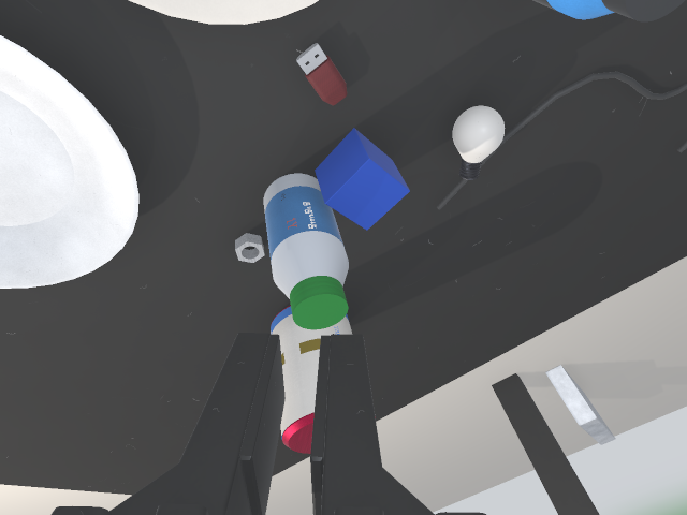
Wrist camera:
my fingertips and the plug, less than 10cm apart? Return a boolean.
False

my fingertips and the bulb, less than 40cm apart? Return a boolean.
True

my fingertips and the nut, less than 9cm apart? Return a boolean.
False

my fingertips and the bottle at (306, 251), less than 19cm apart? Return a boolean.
True

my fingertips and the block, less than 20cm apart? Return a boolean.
True

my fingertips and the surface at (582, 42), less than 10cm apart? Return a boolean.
False

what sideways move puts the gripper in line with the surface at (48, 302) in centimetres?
21.1cm to the left.

